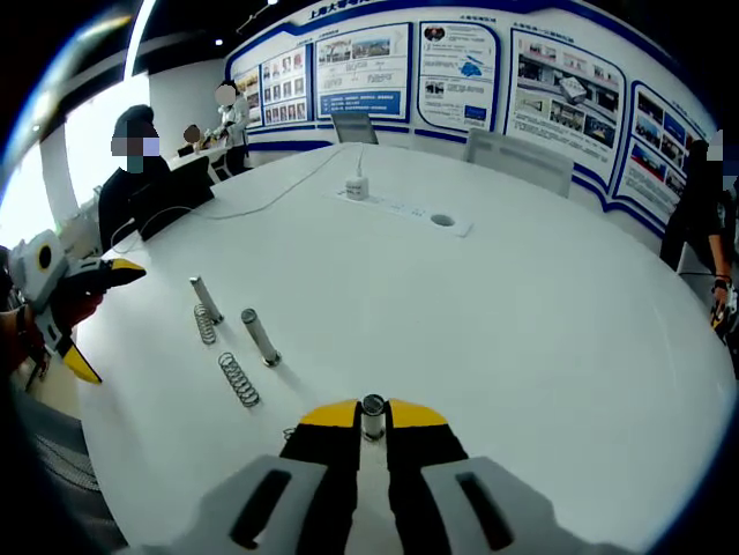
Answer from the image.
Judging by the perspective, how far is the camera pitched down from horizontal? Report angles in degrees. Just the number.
40
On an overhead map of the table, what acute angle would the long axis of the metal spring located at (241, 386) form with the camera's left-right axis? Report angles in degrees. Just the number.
44
